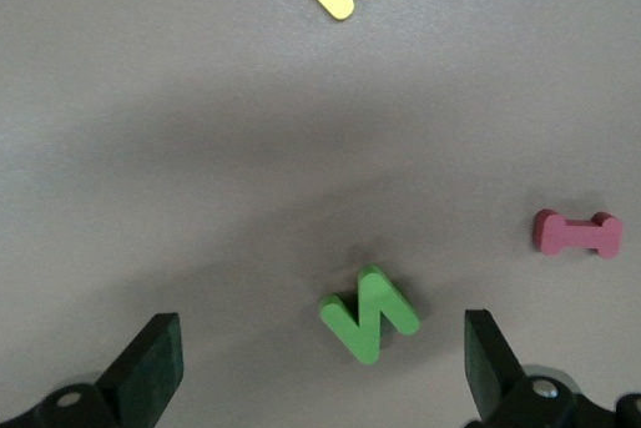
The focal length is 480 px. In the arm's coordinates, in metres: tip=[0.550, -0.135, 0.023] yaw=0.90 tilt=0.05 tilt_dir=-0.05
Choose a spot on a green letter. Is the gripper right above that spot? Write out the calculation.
Green letter: pixel (371, 313)
Going straight down, the gripper lands at: (325, 282)
Gap right in the image ≈ 0.017 m
Gap up in the image ≈ -0.011 m
Image right, in the arm's axes = (cos(yaw), sin(yaw)) = (cos(0.90), sin(0.90)) = (0.622, 0.783)
Image up, in the arm's axes = (-sin(yaw), cos(yaw)) = (-0.783, 0.622)
Move = gap right × image right + gap up × image up = 0.017 × (0.622, 0.783) + (-0.011) × (-0.783, 0.622) = (0.019, 0.006) m
Target = tip + move = (0.550, -0.135) + (0.019, 0.006) = (0.569, -0.129) m
Length of the move = √(0.019² + 0.006²) = 0.01992 m
Lined up (within 0.02 m)? 0.01992 < 0.02, so yes
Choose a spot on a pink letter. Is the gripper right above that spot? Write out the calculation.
Pink letter: pixel (576, 235)
Going straight down, the gripper lands at: (325, 282)
Gap right in the image ≈ 0.098 m
Gap up in the image ≈ 0.020 m
Image right, in the arm's axes = (cos(yaw), sin(yaw)) = (cos(0.90), sin(0.90)) = (0.622, 0.783)
Image up, in the arm's axes = (-sin(yaw), cos(yaw)) = (-0.783, 0.622)
Move = gap right × image right + gap up × image up = 0.098 × (0.622, 0.783) + 0.020 × (-0.783, 0.622) = (0.045, 0.089) m
Target = tip + move = (0.550, -0.135) + (0.045, 0.089) = (0.595, -0.046) m
Length of the move = √(0.045² + 0.089²) = 0.100 m
Lined up (within 0.02 m)? 0.100 ≥ 0.02, so no
